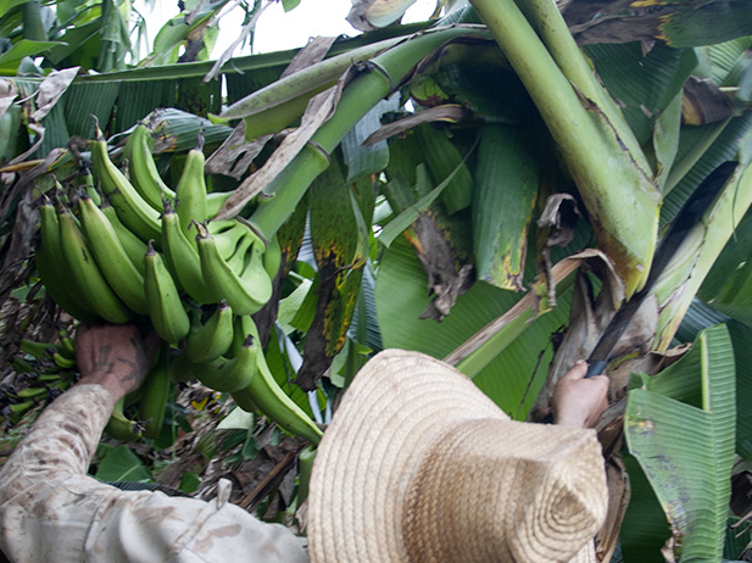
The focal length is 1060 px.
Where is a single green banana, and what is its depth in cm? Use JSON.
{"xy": [57, 268], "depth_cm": 132.7}
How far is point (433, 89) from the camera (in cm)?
162.7
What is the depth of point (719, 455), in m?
1.575
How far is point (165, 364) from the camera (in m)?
1.471
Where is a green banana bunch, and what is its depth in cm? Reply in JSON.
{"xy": [155, 284], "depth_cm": 124.9}
